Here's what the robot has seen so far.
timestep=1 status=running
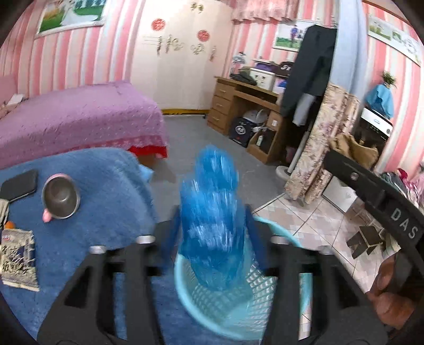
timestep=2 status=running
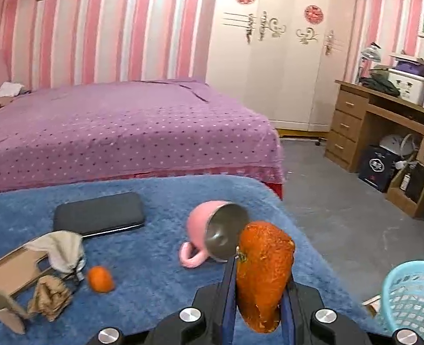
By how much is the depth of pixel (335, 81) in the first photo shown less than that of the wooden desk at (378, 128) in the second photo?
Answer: 115.5cm.
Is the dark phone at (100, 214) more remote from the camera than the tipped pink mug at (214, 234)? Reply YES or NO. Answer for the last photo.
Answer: YES.
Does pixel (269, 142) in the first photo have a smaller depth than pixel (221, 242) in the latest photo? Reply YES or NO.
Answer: NO.
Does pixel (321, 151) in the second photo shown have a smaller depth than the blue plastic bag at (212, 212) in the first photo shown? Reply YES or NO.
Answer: NO.
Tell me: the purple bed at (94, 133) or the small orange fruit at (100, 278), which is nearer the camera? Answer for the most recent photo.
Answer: The small orange fruit.
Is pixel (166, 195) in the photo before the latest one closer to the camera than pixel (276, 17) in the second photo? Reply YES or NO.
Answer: YES.
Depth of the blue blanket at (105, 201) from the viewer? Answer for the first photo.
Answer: 26.5cm.
